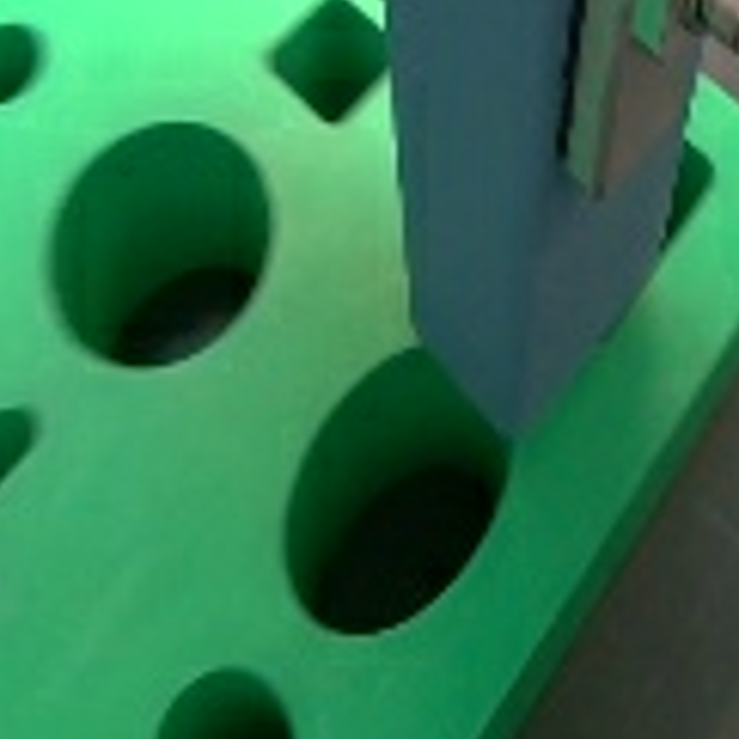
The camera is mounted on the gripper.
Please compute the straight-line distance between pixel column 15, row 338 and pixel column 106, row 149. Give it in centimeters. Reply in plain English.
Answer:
Straight-line distance, pixel column 15, row 338 to pixel column 106, row 149: 4.2 cm.
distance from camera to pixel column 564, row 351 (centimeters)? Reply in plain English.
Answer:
The distance from the camera to pixel column 564, row 351 is 18.7 cm.
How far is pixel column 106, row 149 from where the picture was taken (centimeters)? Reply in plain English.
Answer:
Pixel column 106, row 149 is at a depth of 23.8 cm.
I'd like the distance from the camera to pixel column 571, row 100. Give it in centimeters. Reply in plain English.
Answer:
Measured from the camera, pixel column 571, row 100 is 12.8 cm away.
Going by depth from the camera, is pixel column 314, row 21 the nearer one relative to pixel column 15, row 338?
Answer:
No
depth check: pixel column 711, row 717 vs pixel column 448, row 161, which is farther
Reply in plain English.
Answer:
Of pixel column 711, row 717 and pixel column 448, row 161, the one farther from the camera is pixel column 711, row 717.
